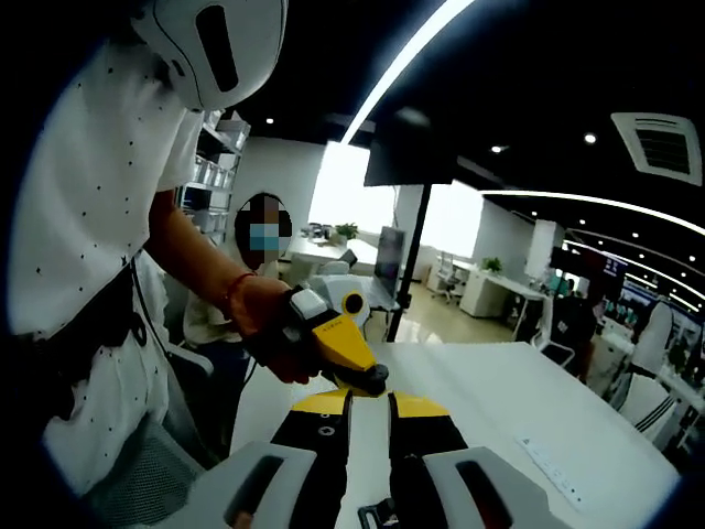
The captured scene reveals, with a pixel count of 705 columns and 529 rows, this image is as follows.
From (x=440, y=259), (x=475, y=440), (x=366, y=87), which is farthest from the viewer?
(x=440, y=259)

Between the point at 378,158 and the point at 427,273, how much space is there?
161.81 inches

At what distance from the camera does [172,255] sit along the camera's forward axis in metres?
0.252

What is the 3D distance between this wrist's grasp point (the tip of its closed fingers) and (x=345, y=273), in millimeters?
172

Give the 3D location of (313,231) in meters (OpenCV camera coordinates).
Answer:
(-0.740, -0.683, 3.227)

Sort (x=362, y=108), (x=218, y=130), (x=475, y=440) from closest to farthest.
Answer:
(x=475, y=440) < (x=218, y=130) < (x=362, y=108)

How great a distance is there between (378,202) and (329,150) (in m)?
1.314

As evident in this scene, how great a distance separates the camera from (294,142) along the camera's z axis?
347.1 centimetres

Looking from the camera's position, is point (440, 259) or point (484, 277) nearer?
point (484, 277)

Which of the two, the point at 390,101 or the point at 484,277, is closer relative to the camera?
the point at 390,101

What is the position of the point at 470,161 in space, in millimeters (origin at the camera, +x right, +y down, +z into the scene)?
(1923, -2159, 3552)

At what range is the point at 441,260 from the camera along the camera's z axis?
4.299 metres

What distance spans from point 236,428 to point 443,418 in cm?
38.2

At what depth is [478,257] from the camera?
196.59 inches

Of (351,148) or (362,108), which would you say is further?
(351,148)

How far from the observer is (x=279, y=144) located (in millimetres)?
3412

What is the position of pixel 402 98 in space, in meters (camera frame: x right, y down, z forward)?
(0.471, -2.292, 2.273)

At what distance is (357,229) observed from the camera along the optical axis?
307.6 cm

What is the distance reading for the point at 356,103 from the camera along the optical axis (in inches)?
97.77

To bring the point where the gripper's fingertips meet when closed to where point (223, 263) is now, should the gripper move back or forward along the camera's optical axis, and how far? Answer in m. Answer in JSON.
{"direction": "forward", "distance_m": 0.144}

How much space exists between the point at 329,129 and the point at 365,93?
4.830 feet

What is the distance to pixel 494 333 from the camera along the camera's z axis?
10.061 feet

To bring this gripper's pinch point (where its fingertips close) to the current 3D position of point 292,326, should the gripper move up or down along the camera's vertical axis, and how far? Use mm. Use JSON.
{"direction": "up", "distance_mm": 24}

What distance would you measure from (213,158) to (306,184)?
184.2cm

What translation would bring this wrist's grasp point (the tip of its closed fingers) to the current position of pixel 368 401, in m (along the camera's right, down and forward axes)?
(0.003, 0.197, 0.325)

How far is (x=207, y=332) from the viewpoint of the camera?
2.322 feet

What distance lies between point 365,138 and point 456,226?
8.690ft
